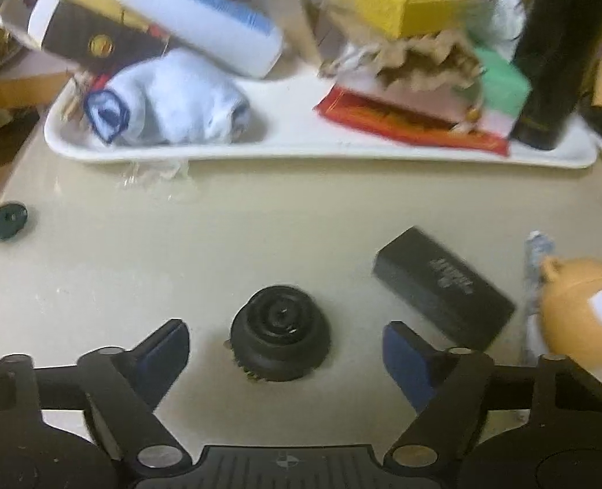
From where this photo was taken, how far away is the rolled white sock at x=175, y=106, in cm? 22.9 centimetres.
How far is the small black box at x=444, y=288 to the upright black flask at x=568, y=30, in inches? 8.6 inches.
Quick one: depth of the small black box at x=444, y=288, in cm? 18.6 centimetres.
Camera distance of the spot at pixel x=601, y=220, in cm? 25.9 centimetres.
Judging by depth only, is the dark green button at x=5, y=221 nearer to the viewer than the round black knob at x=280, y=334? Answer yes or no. No.
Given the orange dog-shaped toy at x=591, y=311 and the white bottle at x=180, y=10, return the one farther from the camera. The white bottle.
